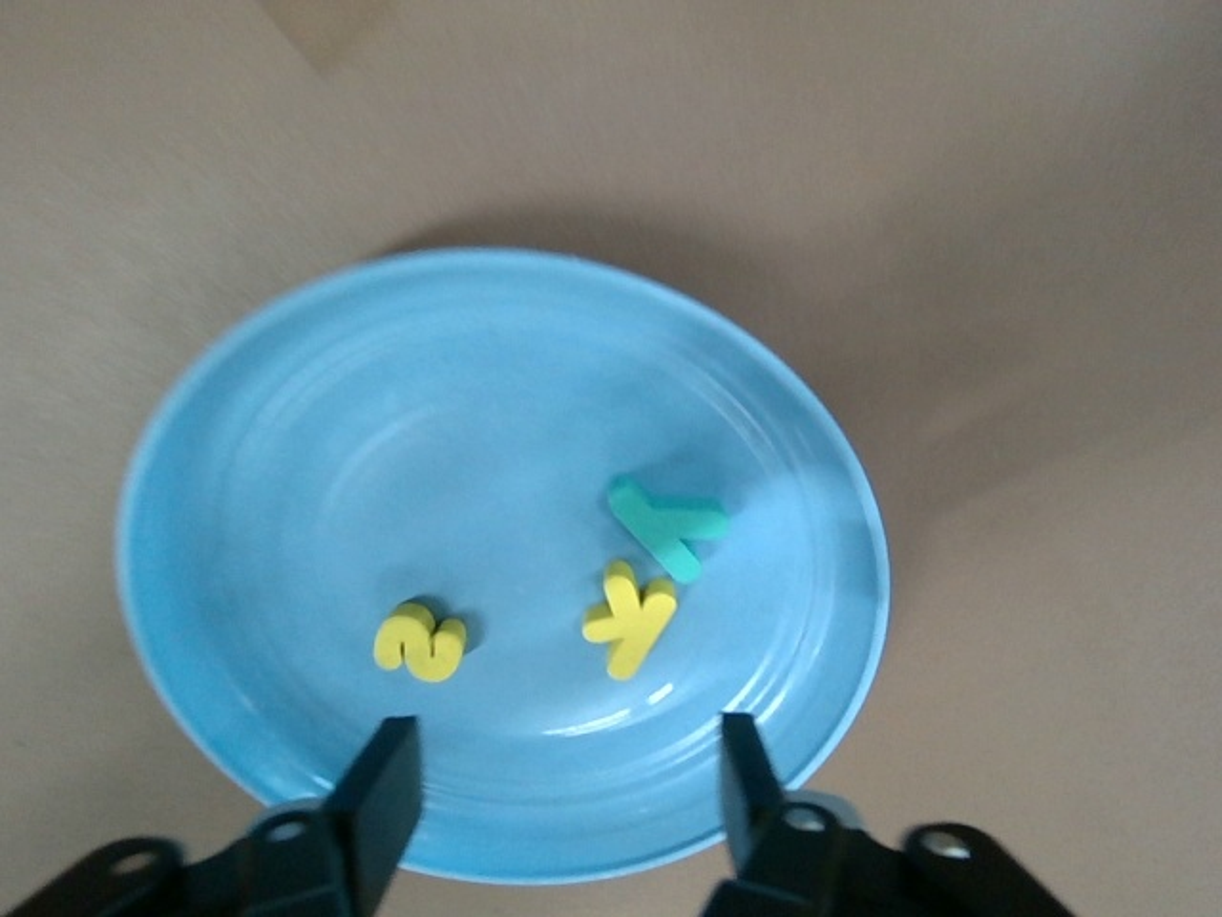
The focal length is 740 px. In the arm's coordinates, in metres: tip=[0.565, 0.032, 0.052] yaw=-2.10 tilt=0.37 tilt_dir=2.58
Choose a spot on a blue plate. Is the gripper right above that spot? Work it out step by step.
Blue plate: at (251, 480)
Going straight down, the gripper lands at: (582, 605)
Error right in the picture ≈ -0.084 m
Error up in the picture ≈ 0.043 m
Picture right, in the arm's axes = (cos(yaw), sin(yaw)) = (cos(-2.10), sin(-2.10)) = (-0.505, -0.863)
Picture up, in the arm's axes = (-sin(yaw), cos(yaw)) = (0.863, -0.505)
Move = error right × picture right + error up × picture up = -0.084 × (-0.505, -0.863) + 0.043 × (0.863, -0.505) = (0.080, 0.051) m
New position = tip + move = (0.565, 0.032) + (0.080, 0.051) = (0.645, 0.083) m
Distance to move = √(0.080² + 0.051²) = 0.095 m
Lined up (within 0.02 m)? 0.095 ≥ 0.02, so no
